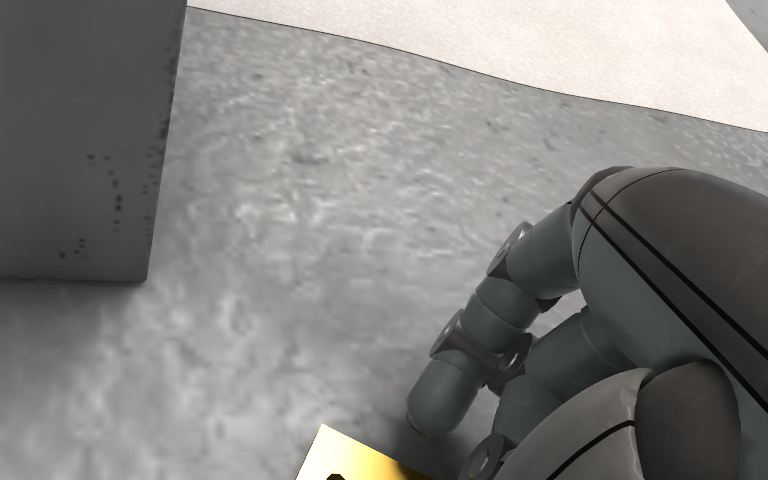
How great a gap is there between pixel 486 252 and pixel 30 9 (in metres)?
0.183

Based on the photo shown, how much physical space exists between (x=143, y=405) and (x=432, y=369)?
7.9cm

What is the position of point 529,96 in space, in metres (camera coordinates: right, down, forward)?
(0.075, -0.074, 0.371)

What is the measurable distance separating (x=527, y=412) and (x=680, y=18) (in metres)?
0.429

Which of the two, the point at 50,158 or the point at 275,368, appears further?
the point at 275,368

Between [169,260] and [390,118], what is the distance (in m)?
0.129

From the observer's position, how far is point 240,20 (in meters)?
0.330

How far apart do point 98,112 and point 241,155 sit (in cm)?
10.4

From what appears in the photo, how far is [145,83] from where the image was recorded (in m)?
0.165

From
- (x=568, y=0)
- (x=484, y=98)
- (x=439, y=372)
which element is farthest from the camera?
(x=568, y=0)

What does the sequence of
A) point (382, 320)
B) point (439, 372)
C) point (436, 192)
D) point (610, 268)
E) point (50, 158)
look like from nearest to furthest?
point (610, 268) < point (50, 158) < point (439, 372) < point (382, 320) < point (436, 192)

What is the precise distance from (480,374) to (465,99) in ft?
0.602

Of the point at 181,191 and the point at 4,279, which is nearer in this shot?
the point at 4,279

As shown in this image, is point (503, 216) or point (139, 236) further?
point (503, 216)

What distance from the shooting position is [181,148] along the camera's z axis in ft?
0.864

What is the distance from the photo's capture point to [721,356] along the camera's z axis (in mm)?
83

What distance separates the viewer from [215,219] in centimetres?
24.6

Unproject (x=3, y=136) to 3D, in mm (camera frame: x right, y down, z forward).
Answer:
(-89, -24, 168)

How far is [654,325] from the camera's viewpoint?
0.098 m

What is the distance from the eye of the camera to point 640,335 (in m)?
0.102

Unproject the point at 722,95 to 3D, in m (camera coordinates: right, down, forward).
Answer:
(0.211, -0.090, 0.447)

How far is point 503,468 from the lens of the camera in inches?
3.91

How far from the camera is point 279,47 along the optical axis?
0.326m
